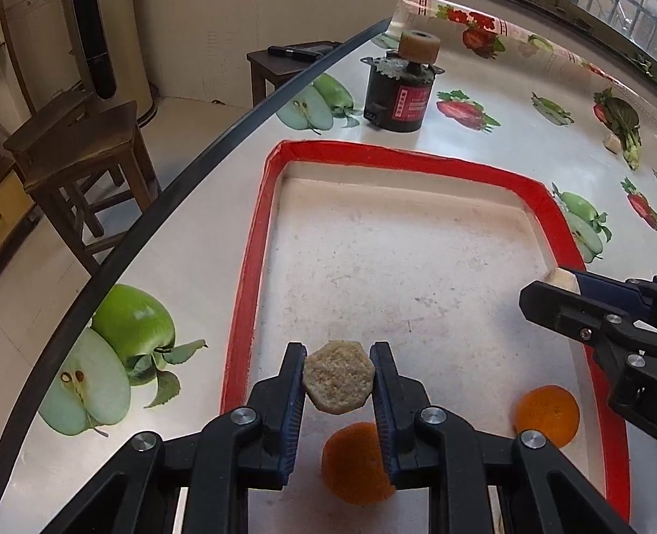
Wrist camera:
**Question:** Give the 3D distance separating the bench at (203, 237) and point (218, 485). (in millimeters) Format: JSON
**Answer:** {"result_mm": 147}

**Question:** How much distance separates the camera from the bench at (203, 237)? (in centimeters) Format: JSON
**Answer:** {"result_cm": 18.0}

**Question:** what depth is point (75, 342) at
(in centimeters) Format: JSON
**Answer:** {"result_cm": 13.0}

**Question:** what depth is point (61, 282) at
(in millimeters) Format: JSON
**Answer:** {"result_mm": 961}

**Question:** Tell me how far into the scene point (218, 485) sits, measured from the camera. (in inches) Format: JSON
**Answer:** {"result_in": 2.2}

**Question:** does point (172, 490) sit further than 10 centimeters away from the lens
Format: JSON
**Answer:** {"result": false}

